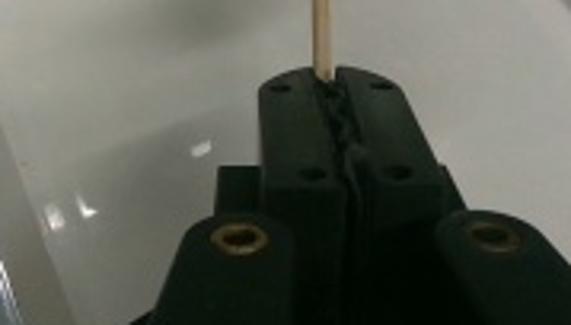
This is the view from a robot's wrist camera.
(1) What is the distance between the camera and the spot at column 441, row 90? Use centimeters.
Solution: 15.5 centimeters
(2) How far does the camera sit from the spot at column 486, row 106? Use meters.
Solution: 0.155 meters
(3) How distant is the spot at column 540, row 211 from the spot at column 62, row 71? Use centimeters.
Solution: 10.3 centimeters
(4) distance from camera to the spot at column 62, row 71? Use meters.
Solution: 0.138 meters
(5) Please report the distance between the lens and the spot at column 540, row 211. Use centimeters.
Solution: 14.7 centimeters
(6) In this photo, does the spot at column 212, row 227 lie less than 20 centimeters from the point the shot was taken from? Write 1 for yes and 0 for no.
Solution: 1
